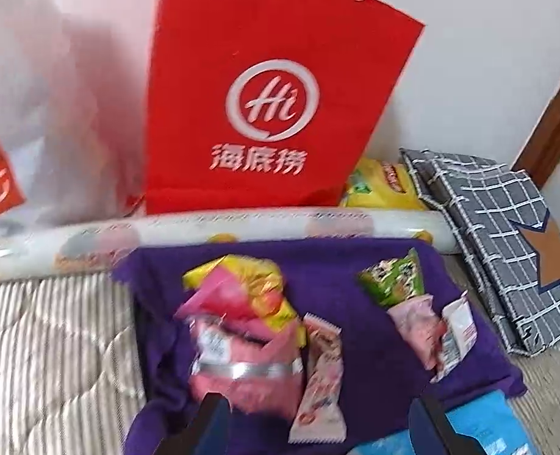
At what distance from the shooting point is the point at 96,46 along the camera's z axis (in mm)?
336

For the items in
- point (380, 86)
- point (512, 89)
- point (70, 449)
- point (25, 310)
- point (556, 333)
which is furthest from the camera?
point (512, 89)

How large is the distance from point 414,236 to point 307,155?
16.4 centimetres

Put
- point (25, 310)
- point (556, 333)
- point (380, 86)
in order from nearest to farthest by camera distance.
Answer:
point (25, 310)
point (380, 86)
point (556, 333)

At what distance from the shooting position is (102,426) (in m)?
0.221

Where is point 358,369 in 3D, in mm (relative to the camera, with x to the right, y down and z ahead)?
(68, 123, 304)

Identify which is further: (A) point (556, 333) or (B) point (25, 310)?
(A) point (556, 333)

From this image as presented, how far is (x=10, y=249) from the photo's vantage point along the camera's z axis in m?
0.277

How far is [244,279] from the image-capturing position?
0.918 ft

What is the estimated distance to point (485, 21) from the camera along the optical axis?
1.431 feet

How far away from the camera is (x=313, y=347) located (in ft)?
0.944

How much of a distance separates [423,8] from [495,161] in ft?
1.199

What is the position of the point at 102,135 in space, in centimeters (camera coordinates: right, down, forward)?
(-19.1, -10.7, 36.6)

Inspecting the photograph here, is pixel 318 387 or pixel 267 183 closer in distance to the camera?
pixel 318 387

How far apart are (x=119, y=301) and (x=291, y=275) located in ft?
0.554

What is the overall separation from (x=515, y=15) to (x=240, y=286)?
0.567 m

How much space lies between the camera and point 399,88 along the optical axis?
491 mm

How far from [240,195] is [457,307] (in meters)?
0.249

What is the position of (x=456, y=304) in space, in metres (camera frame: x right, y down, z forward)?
(0.163, 0.066, 0.312)

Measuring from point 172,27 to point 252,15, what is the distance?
64mm

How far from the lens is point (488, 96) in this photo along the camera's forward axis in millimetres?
535

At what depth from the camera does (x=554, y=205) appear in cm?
60.9

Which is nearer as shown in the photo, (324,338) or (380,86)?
(324,338)
